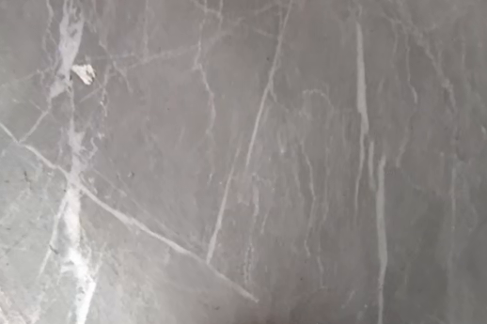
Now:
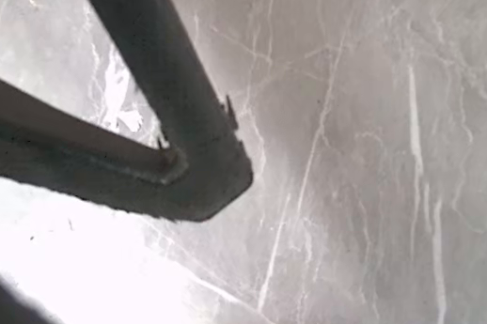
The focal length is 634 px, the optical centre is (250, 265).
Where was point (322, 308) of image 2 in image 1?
[269, 260]
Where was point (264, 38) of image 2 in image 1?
out of view
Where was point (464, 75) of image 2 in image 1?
[411, 34]
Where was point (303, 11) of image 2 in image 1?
out of view
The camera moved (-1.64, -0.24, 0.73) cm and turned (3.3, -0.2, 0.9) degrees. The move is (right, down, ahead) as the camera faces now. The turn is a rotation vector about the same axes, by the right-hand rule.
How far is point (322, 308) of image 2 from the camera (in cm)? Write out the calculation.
Same point in image 1: (269, 260)
Lens distortion: small
With the camera's turn undone = (269, 260) rotated by (-3.3, 0.2, -0.9) degrees = (271, 296)
Parallax in x = 271 − 322 = -51 px
Pixels from centre = 271 − 250 = 21 px
Depth = (focal length × move right − pixels from centre × move ahead) ÷ parallax = (634 × (-1.64) − 21 × 0.73) ÷ (-51) = (-1039.76 − 15.33) ÷ (-51) = -1055.09 ÷ (-51) = 20.7 cm
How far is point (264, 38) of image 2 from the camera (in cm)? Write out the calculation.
Same point in image 1: out of view, so can't triangulate
Depth ≈ 20.4 cm
